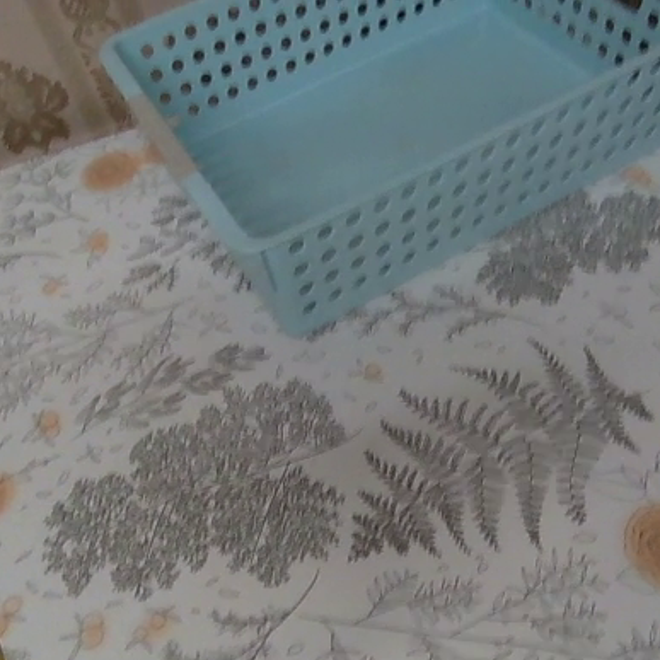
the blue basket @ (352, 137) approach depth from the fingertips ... 0.40 metres
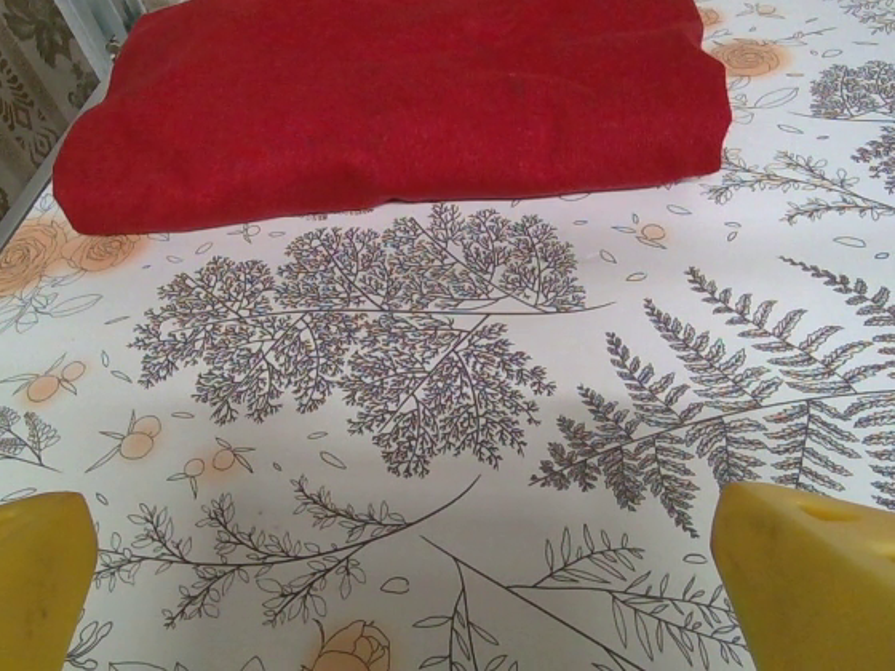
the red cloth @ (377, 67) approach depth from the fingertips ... 0.18 metres
